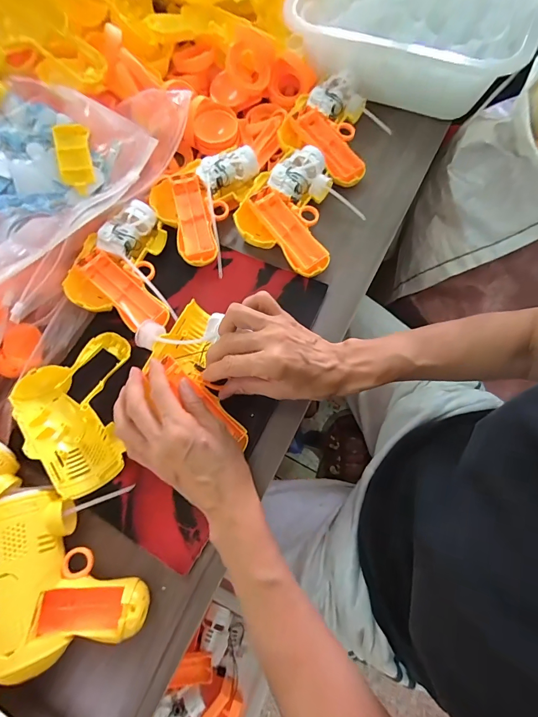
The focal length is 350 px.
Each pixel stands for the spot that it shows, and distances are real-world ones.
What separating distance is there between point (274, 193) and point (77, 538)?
407mm

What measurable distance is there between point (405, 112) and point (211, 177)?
0.28 metres

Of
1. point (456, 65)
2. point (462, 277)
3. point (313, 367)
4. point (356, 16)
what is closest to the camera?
point (313, 367)

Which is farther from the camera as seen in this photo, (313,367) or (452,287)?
(452,287)

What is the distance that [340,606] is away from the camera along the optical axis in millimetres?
393

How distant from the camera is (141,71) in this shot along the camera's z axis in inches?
15.76

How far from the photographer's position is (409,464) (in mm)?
360

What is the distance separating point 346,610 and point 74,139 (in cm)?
60.0

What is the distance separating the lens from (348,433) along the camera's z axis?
0.55 m

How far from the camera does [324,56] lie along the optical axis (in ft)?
1.46

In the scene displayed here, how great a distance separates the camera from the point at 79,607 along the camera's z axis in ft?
0.95

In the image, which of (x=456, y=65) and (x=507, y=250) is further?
(x=507, y=250)

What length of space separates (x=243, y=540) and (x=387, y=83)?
54.6 cm

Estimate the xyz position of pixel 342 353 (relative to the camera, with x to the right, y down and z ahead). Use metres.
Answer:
(0.068, -0.005, 0.318)

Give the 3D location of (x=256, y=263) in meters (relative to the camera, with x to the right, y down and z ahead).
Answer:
(-0.015, -0.113, 0.411)

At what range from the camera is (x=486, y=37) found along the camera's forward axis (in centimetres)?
40.5

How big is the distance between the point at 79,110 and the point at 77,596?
48.9 cm

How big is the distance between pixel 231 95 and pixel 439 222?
33.7cm

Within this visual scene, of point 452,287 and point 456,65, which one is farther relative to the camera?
point 452,287

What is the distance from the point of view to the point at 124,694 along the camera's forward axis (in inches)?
11.35

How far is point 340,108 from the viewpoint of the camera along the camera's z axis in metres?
0.44

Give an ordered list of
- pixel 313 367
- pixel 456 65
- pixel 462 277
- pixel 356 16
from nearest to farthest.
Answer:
pixel 313 367, pixel 456 65, pixel 356 16, pixel 462 277

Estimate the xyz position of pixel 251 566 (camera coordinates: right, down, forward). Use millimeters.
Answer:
(-14, 160, 266)
